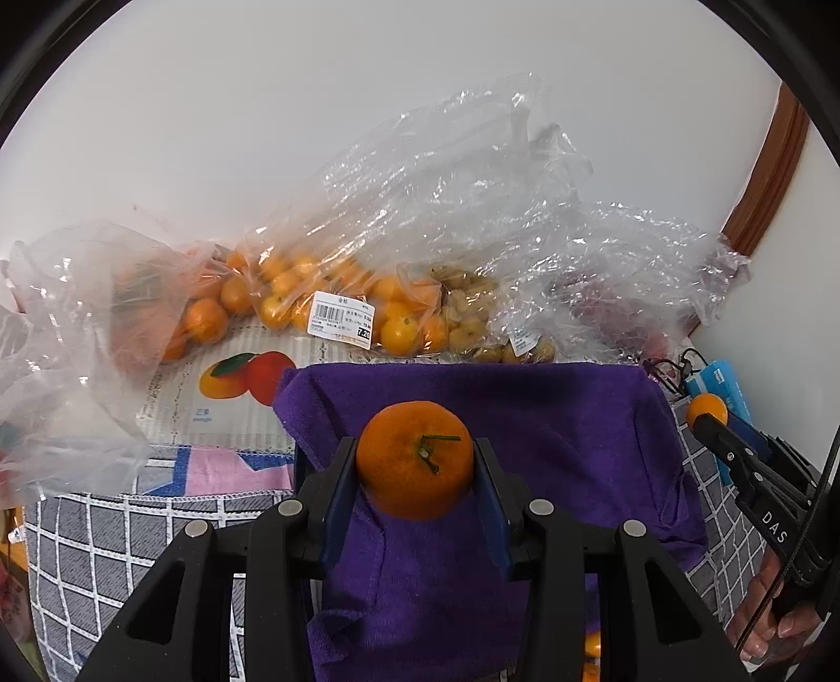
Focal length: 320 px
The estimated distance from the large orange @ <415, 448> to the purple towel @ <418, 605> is 14 centimeters.
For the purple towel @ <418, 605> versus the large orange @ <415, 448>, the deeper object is the purple towel.
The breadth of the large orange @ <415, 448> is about 4 centimeters.
